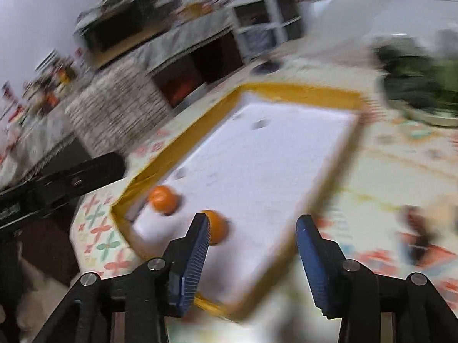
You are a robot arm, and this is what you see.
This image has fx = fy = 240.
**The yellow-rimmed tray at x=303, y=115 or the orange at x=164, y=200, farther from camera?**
the yellow-rimmed tray

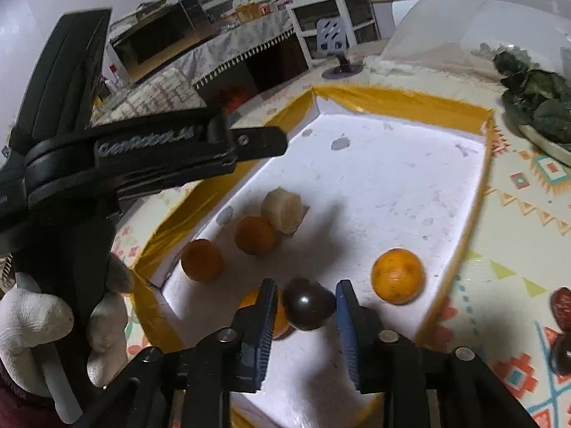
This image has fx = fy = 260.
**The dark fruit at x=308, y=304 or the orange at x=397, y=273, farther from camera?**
the orange

